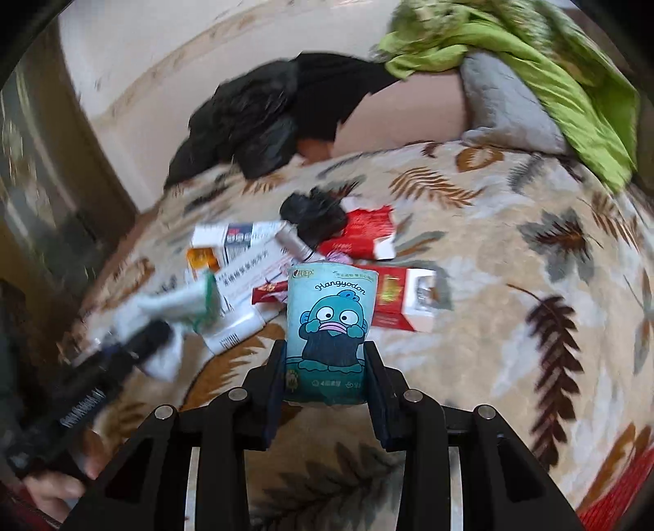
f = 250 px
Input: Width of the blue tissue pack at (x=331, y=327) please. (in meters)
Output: 0.037 m
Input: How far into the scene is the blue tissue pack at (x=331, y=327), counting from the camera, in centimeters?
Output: 11.4 cm
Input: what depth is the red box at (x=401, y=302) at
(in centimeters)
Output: 20.0 cm
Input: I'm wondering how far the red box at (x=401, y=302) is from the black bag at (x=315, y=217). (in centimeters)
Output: 12.2 cm
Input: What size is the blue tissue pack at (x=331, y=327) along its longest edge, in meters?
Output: 0.067 m
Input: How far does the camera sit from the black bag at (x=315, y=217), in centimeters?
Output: 25.2 cm
